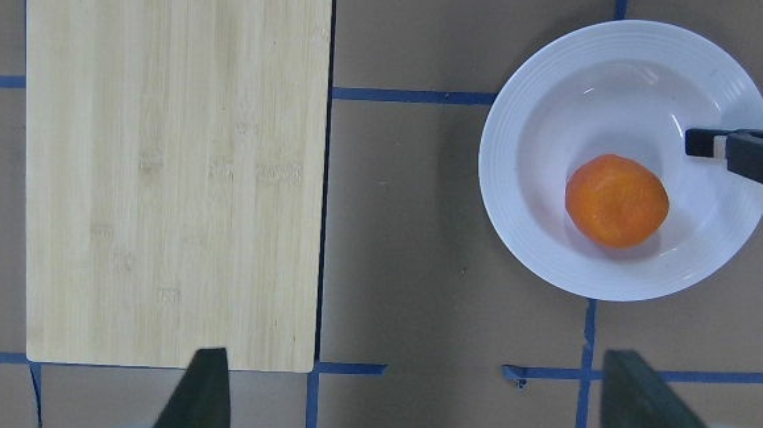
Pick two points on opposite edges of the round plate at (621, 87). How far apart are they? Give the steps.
Physical size: about 22.8 cm
Edges: (620, 21), (620, 299)
Size in the image = 299 - 21 = 278 px
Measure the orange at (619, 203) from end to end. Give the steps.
Physical size: about 7.4 cm
Edges: (581, 165), (650, 234)
Size in the image = sqrt((650 - 581)^2 + (234 - 165)^2) = 98 px
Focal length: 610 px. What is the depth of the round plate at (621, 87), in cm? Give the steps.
Distance = focal length * physical size / size in the image = 610 * 22.8 / 278 = 50.0 cm
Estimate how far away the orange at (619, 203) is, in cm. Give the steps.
Distance = focal length * physical size / size in the image = 610 * 7.4 / 98 = 46.1 cm
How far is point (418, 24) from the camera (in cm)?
50.2
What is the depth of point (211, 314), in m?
0.52
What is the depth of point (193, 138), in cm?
50.1
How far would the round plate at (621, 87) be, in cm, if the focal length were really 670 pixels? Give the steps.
Distance = focal length * physical size / size in the image = 670 * 22.8 / 278 = 54.9 cm
